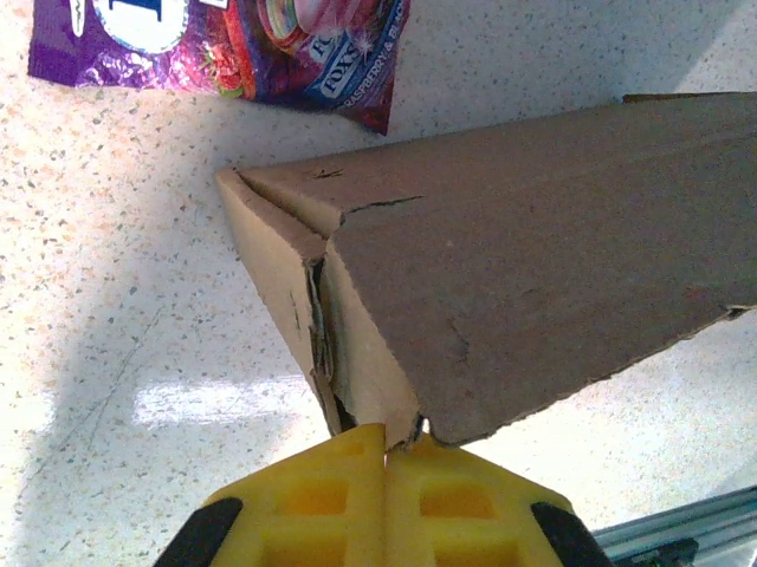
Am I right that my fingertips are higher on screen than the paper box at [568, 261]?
no
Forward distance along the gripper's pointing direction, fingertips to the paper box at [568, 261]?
3.0 centimetres
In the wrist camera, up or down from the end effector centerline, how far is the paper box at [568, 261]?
2.9 centimetres up
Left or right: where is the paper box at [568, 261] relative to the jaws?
right
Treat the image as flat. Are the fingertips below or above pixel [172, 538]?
above
